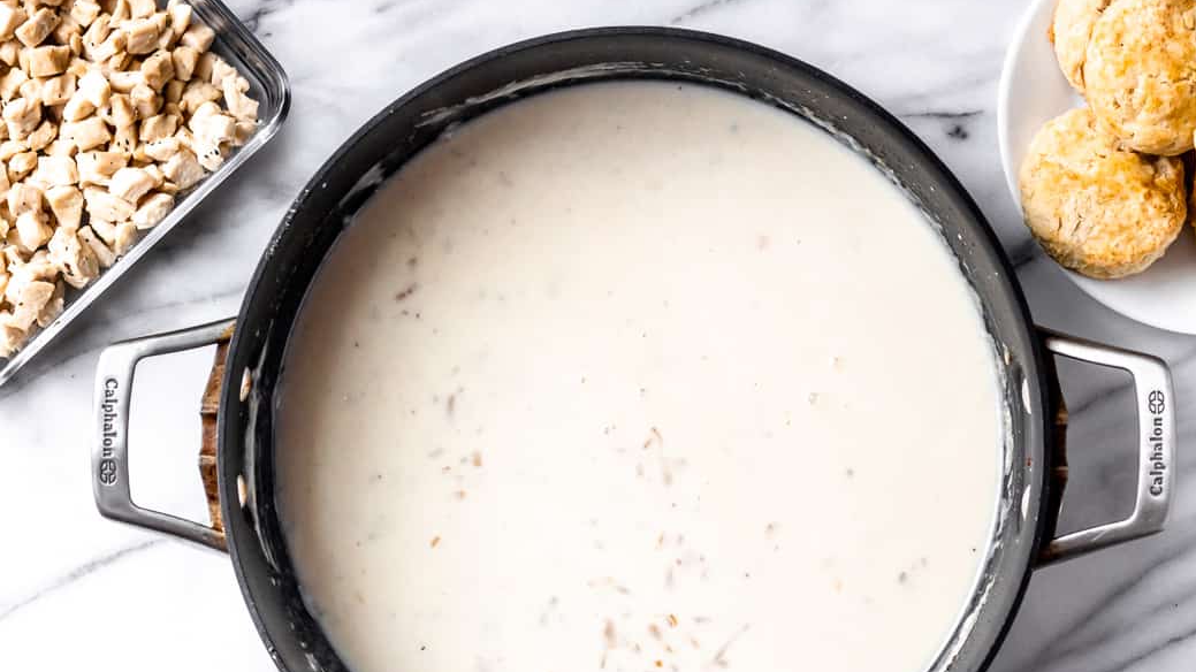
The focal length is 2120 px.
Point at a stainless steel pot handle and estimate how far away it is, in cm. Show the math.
Position in the image: (119, 432)
Edge pixels: (136, 522), (141, 338)
Size in pixels = √((141 − 136)² + (522 − 338)²) = 184 px
True size ≈ 6.9 cm
Distance from the camera = focal length × true size ÷ size in pixels = 2120 × 6.9 ÷ 184 = 79.5 cm
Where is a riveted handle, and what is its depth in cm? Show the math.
Position in the image: (1148, 448)
Edge pixels: (1124, 541), (1134, 353)
Size in pixels = √((1134 − 1124)² + (541 − 353)²) = 188 px
True size ≈ 6.9 cm
Distance from the camera = focal length × true size ÷ size in pixels = 2120 × 6.9 ÷ 188 = 77.8 cm
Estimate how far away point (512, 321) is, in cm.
80.5
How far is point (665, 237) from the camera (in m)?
0.801
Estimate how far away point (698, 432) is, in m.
0.801
